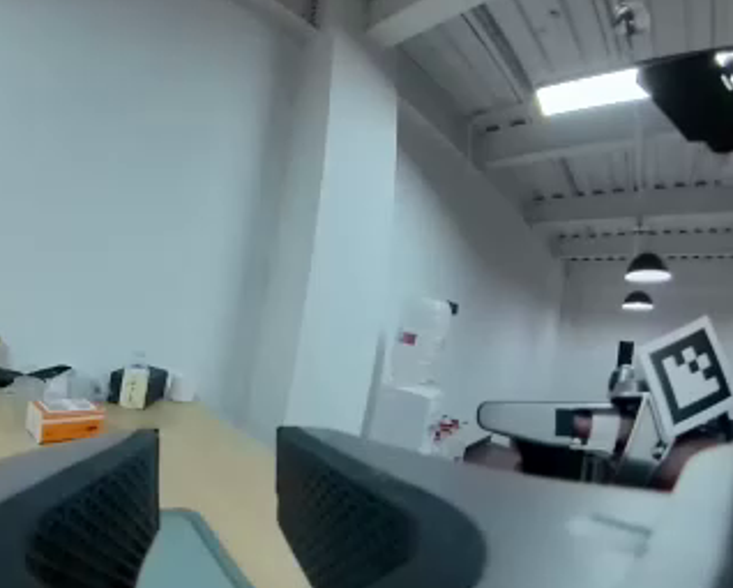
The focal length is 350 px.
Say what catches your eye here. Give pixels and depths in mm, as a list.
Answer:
- tray [187,573]: 364 mm

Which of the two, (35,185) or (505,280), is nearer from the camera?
(35,185)

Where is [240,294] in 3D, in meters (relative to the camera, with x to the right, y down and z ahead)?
(-0.519, 0.004, 1.407)

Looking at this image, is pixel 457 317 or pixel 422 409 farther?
pixel 457 317

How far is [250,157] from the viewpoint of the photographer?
1402 mm

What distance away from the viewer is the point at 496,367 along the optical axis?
3860 millimetres

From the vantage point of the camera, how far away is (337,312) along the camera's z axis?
1.524 metres

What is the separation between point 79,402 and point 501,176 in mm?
4086

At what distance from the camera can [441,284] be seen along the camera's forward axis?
2.823 metres

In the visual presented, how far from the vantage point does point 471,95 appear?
2783mm

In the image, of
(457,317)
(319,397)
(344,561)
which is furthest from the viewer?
(457,317)

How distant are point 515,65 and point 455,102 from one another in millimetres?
611

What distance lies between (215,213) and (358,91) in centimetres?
96.1

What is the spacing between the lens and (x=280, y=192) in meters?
1.547

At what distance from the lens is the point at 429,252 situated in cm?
267.5

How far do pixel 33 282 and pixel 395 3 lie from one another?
6.918 ft

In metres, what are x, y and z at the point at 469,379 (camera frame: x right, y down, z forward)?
(0.952, 0.766, 3.359)

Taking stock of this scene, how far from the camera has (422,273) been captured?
2.610 m
